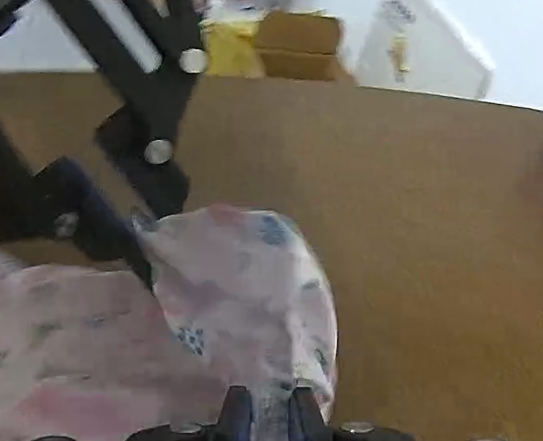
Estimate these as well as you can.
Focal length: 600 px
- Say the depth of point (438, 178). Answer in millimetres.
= 354
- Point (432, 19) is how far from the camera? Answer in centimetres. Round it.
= 102
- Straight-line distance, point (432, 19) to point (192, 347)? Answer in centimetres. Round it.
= 100
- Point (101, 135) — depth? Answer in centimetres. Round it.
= 18
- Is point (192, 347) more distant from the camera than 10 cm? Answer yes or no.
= Yes
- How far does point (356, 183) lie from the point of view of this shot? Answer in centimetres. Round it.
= 33
